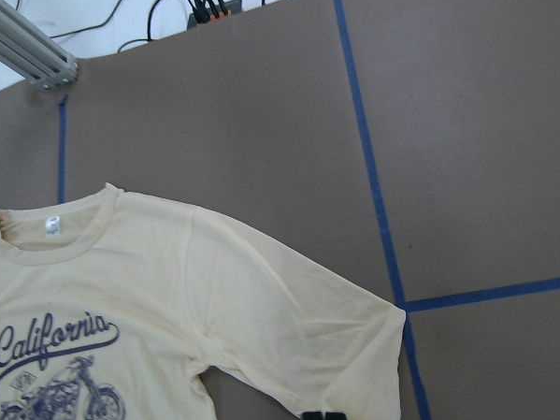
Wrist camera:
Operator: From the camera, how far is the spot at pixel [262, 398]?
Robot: About 17.2 inches.
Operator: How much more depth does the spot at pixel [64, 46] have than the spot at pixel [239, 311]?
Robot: About 13.0 inches.
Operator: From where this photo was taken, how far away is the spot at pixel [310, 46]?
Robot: About 20.8 inches.
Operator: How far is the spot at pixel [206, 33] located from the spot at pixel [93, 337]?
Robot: About 16.1 inches.
